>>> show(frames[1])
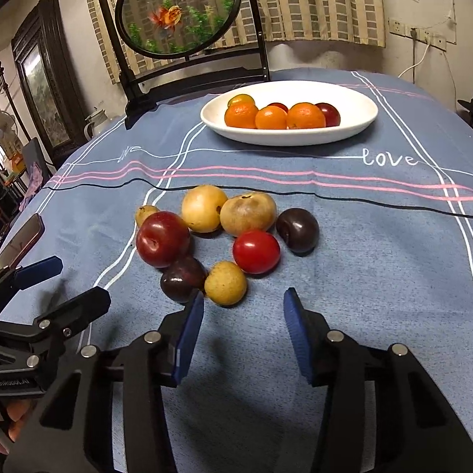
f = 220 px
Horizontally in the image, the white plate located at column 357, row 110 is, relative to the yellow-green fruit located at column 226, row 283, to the right.
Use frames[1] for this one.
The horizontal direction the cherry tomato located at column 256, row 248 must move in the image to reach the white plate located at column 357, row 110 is right.
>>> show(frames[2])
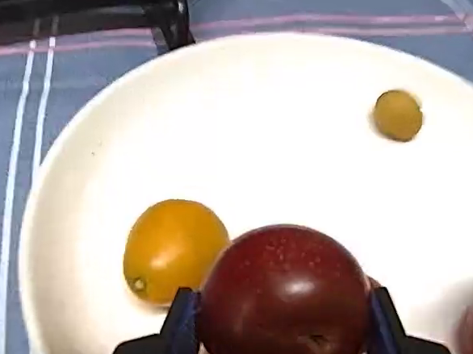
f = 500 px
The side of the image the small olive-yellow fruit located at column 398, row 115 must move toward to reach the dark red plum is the left.
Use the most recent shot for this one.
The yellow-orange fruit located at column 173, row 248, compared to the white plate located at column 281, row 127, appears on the left side in the image.
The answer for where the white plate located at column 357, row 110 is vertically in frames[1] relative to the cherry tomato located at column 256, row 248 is up.
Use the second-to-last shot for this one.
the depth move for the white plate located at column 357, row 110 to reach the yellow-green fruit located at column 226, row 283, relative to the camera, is closer
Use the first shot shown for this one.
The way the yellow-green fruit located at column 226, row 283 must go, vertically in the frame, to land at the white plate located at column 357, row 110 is up.
